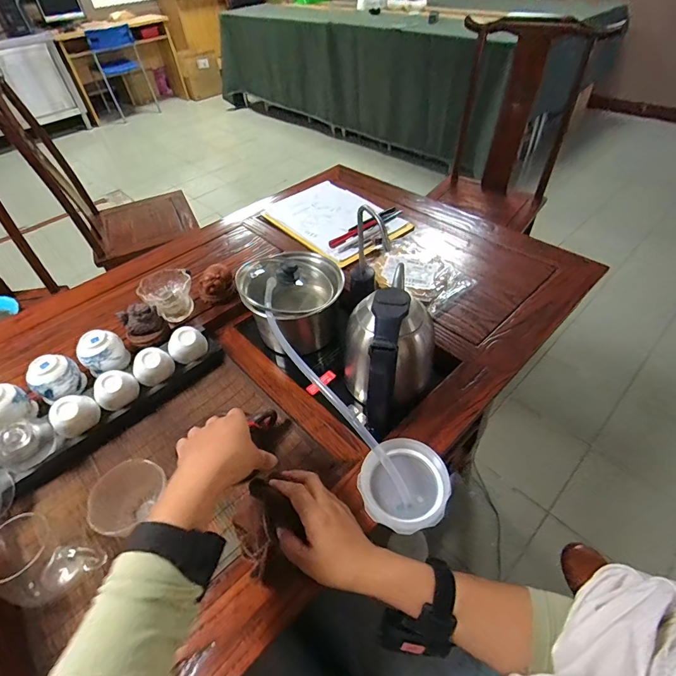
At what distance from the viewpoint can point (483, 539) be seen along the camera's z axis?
111.7cm

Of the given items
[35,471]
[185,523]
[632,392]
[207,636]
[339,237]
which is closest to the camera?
[185,523]

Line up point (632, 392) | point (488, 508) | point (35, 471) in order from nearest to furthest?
point (35, 471) < point (488, 508) < point (632, 392)

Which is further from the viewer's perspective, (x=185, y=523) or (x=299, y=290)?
(x=299, y=290)

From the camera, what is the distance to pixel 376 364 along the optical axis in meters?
0.501

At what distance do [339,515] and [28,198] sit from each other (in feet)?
8.370

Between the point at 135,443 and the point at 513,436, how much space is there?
1250 millimetres

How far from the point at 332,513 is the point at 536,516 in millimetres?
1060

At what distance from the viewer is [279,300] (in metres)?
0.666

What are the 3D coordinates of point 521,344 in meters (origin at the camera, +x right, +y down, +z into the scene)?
(0.315, 0.010, 0.658)

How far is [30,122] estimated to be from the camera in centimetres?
137.1

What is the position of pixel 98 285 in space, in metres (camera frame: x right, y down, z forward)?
(-0.501, -0.110, 0.801)

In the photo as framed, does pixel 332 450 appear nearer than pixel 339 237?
Yes

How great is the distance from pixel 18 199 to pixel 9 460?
2174 millimetres

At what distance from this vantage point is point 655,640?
0.279 meters

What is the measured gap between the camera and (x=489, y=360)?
0.631 meters

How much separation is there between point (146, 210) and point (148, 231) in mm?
168

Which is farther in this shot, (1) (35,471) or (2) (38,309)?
(2) (38,309)

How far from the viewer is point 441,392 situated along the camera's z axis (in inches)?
23.05

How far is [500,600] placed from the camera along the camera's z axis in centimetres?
38.7

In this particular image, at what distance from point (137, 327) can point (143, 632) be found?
513mm

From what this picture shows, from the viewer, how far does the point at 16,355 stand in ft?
2.217

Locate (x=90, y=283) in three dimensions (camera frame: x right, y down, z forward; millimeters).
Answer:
(-522, -114, 808)
